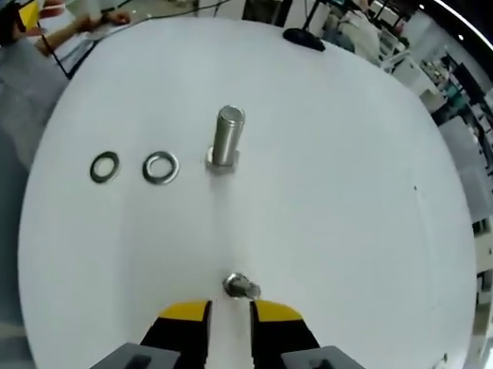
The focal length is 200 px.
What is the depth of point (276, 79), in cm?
24.8
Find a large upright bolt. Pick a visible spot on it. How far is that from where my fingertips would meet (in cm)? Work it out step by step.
Where the fingertips would meet: at (229, 304), depth ≈ 12.5 cm
Large upright bolt: at (225, 139), depth ≈ 14.4 cm
Ahead = object depth − fingertip depth = 14.4 − 12.5 = 1.9 cm
Right of the fingertips ≈ -0.3 cm
Down from the fingertips ≈ -11.7 cm
Distance = √(ahead² + right² + down²) = √(1.9² + (-0.3)² + (-11.7)²) = 11.9 cm
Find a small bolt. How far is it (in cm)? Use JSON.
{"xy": [241, 285], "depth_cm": 15.2}
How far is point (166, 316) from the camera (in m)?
0.09
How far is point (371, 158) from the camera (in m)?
0.23
